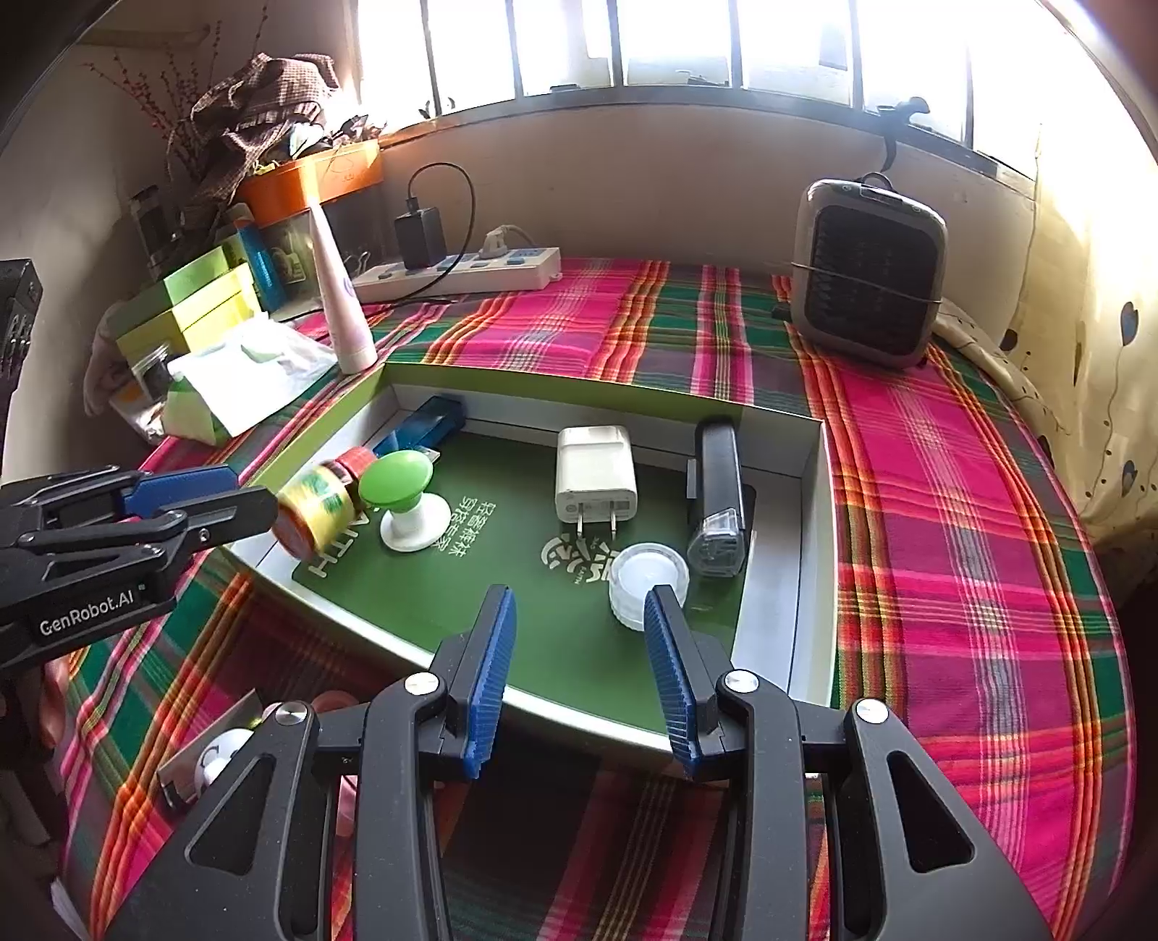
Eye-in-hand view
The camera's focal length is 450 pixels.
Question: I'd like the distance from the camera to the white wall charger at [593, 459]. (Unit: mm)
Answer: 186

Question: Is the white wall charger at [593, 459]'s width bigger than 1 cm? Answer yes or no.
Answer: yes

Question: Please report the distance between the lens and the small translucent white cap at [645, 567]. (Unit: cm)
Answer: 14.9

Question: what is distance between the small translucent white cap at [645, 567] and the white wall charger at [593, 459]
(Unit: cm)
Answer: 5.6

